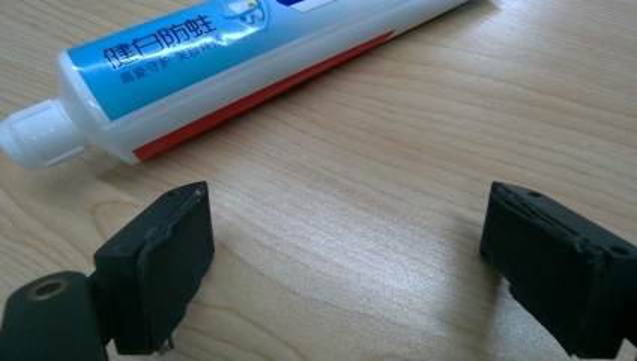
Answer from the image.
<question>Can you tell how far the point at (x=445, y=68) is from the camera in cm? Round it. Leave out the unit.</question>
<answer>14</answer>
<question>The point at (x=559, y=265) and the point at (x=181, y=134): which of them is farther from the lens?</question>
<answer>point at (x=181, y=134)</answer>
<question>Work out how far the point at (x=143, y=30) is from the camera's viewpoint. (in cm) Round it. Leave out the unit.</question>
<answer>10</answer>
<question>Measure how far the point at (x=181, y=134) and the point at (x=218, y=27) are from each other. (in cm) Round it. Leave out the unit.</question>
<answer>4</answer>
